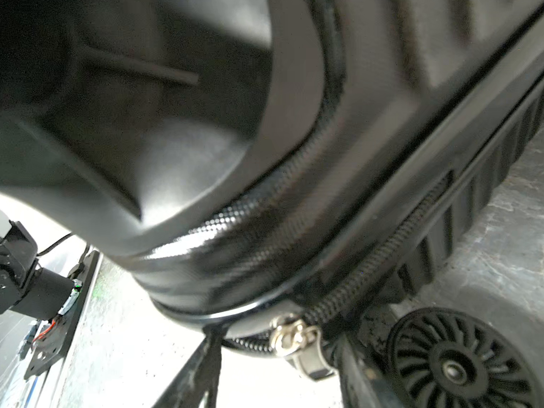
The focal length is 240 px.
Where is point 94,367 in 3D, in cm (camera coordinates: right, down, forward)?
(-20.7, 17.9, 29.3)

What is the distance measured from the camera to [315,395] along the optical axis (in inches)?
5.91

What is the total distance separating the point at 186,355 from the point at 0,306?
0.308m

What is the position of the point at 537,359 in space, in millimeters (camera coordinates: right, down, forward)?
(128, 69, 108)

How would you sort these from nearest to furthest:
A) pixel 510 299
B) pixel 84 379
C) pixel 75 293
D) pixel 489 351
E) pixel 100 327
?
pixel 489 351 → pixel 510 299 → pixel 84 379 → pixel 100 327 → pixel 75 293

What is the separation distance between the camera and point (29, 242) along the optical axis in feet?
1.258

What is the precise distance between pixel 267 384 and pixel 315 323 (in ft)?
0.410

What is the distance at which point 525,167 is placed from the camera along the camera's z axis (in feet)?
0.518

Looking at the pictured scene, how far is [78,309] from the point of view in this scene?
38.9 cm

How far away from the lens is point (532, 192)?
5.81 inches

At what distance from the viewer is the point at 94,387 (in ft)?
0.893

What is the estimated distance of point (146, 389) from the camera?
0.230 m

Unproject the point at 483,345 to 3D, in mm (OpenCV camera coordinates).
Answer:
(90, 56, 97)

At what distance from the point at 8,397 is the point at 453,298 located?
0.555 m

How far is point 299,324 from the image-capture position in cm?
7.8

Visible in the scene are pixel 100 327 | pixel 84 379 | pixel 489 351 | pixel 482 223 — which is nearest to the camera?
pixel 489 351

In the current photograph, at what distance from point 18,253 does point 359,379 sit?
474 millimetres

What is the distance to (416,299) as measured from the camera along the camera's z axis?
0.149m

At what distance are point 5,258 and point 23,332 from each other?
17.4 centimetres

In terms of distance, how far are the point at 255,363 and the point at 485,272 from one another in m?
0.168

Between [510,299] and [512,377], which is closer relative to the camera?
[512,377]

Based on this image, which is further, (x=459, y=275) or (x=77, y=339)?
(x=77, y=339)

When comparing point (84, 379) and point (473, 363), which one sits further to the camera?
point (84, 379)
